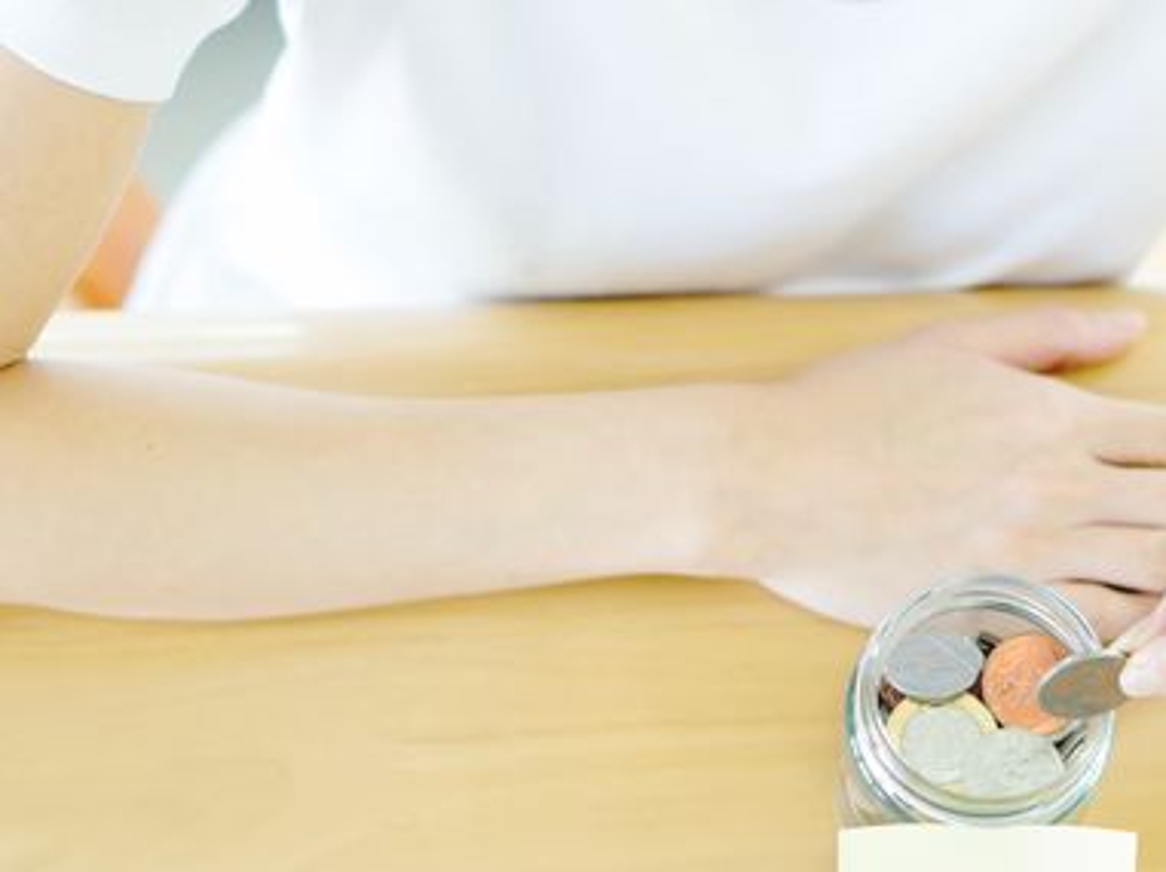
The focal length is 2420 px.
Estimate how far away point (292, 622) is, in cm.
65.7
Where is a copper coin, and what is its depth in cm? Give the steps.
Position in the image: (1020, 683)
Opposite edges: (1020, 726), (1023, 637)
Apparent size = sqrt((1023 - 1020)**2 + (726 - 637)**2) = 89 px
Physical size ~ 2.3 cm
Distance from the camera = focal length * physical size / apparent size = 2420 * 2.3 / 89 = 62.5 cm
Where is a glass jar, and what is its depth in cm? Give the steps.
Position in the image: (971, 619)
Opposite edges: (867, 824), (1063, 598)
Apparent size = sqrt((1063 - 867)**2 + (824 - 598)**2) = 299 px
Physical size ~ 7.6 cm
Distance from the camera = focal length * physical size / apparent size = 2420 * 7.6 / 299 = 61.5 cm
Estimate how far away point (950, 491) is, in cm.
66.1
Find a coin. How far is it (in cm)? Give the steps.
Position in the image: (950, 705)
Opposite edges: (889, 720), (986, 711)
Apparent size = sqrt((986 - 889)**2 + (720 - 711)**2) = 97 px
Physical size ~ 2.5 cm
Distance from the camera = focal length * physical size / apparent size = 2420 * 2.5 / 97 = 62.4 cm
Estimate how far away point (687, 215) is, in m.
0.702
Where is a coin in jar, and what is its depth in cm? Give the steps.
Position in the image: (934, 665)
Opposite edges: (885, 674), (980, 659)
Apparent size = sqrt((980 - 885)**2 + (674 - 659)**2) = 96 px
Physical size ~ 2.4 cm
Distance from the camera = focal length * physical size / apparent size = 2420 * 2.4 / 96 = 60.5 cm
